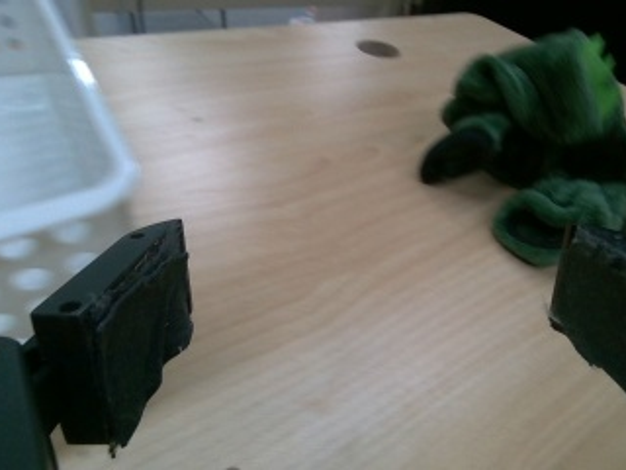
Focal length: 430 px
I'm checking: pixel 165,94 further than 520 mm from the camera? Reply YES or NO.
NO
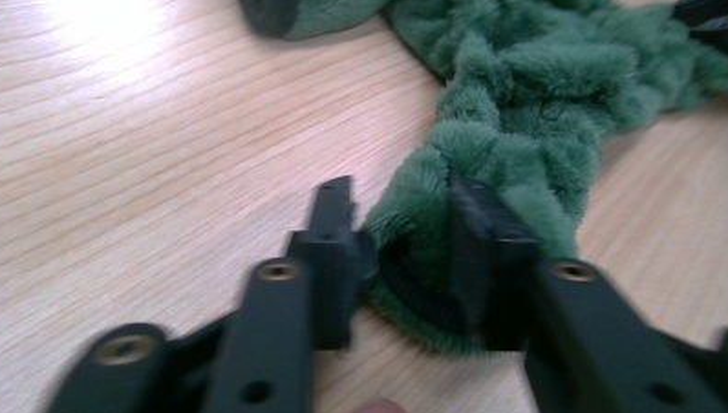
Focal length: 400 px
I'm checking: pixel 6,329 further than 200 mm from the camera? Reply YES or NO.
NO
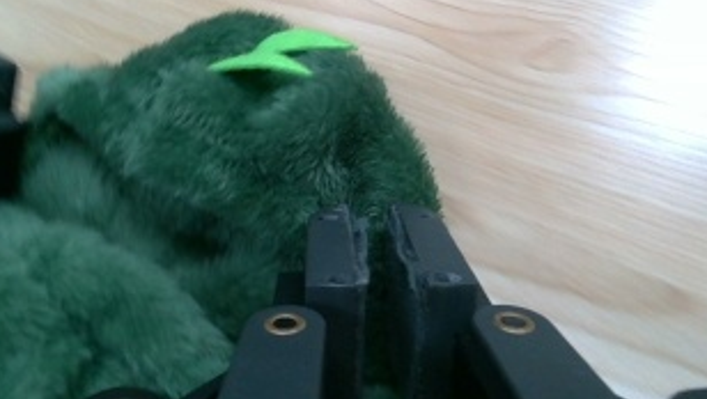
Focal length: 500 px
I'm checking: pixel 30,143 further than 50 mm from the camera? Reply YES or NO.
YES
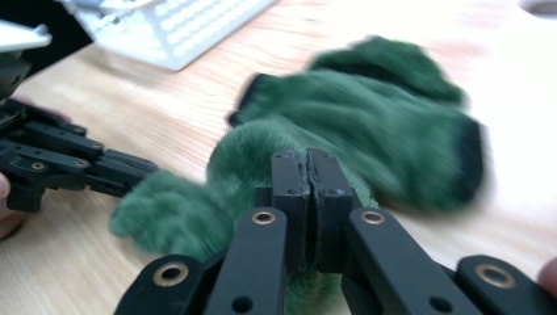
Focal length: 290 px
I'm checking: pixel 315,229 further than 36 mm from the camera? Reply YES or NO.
YES
